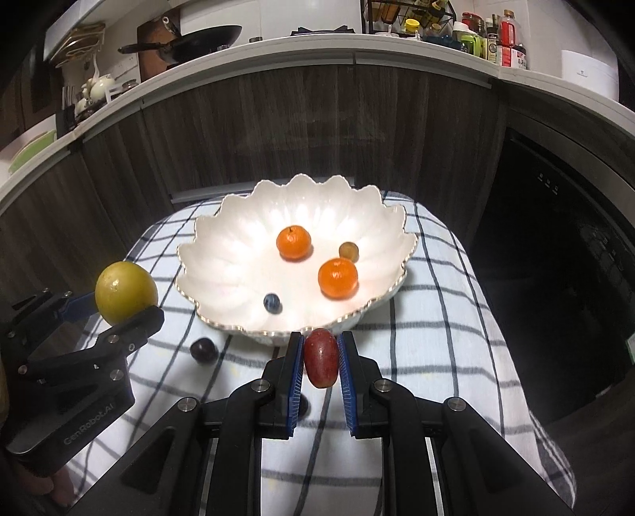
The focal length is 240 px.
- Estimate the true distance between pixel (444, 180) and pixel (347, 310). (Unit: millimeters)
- 555 mm
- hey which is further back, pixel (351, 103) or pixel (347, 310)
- pixel (351, 103)
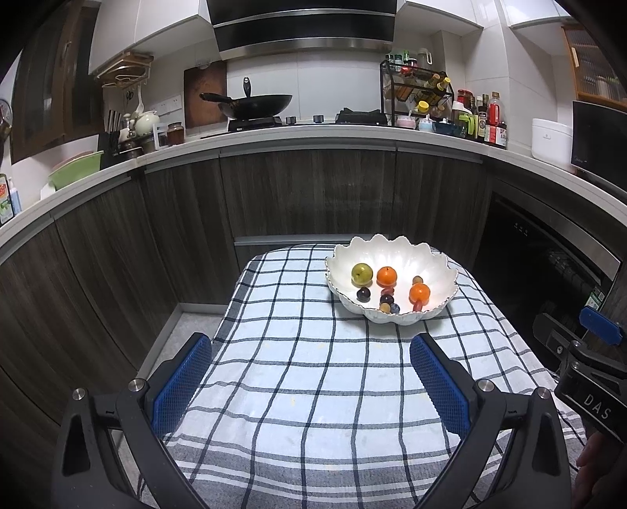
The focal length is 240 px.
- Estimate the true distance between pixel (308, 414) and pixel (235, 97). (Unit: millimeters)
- 1418 mm
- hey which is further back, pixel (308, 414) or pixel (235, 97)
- pixel (235, 97)
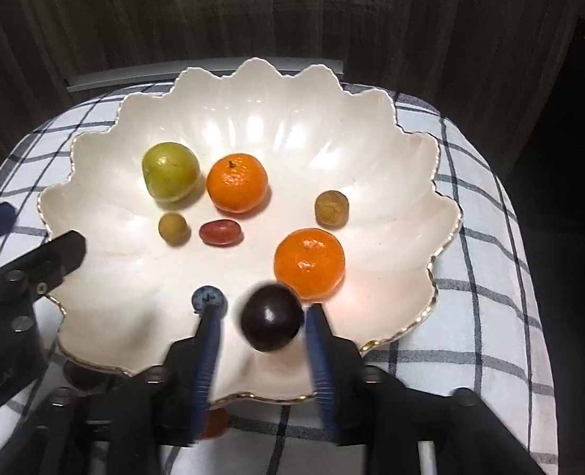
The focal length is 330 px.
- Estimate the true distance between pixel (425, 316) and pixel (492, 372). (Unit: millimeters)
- 104 mm
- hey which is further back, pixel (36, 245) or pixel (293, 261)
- pixel (36, 245)
